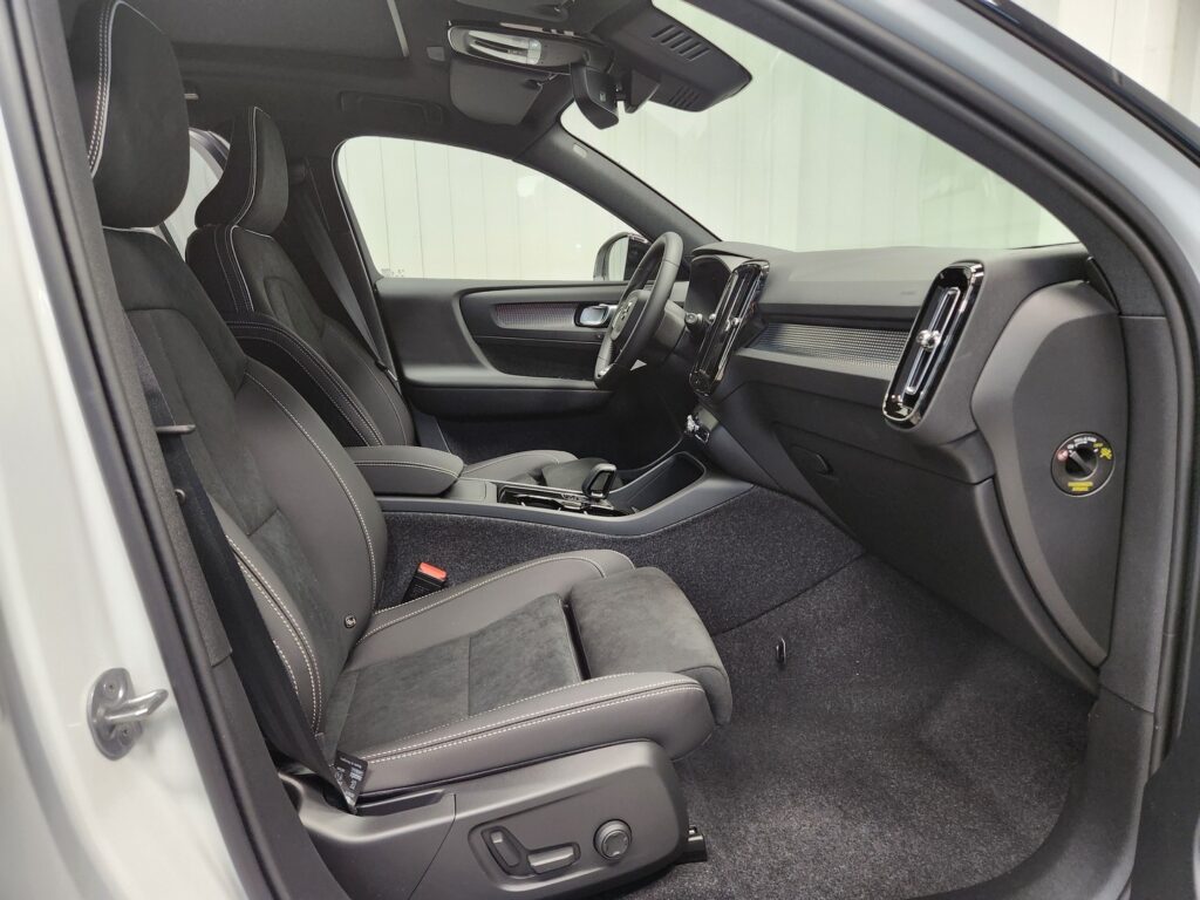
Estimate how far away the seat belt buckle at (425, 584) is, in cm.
141.5
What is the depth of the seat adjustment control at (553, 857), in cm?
95.8
